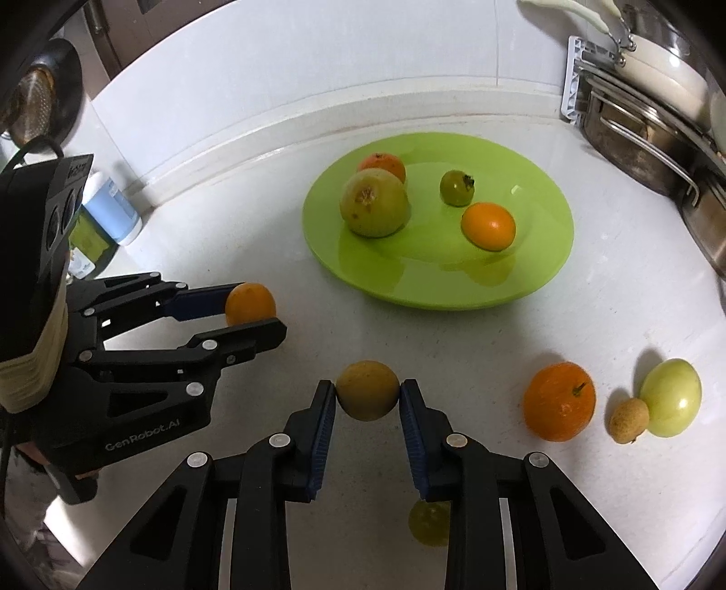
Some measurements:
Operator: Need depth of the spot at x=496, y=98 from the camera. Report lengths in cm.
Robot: 28.9cm.
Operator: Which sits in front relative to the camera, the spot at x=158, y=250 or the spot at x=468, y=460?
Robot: The spot at x=468, y=460.
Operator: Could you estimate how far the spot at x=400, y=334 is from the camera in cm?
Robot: 16.6cm.
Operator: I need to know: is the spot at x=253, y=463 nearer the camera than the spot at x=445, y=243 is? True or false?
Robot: True.
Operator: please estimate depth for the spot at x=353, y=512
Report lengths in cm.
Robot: 11.9cm.
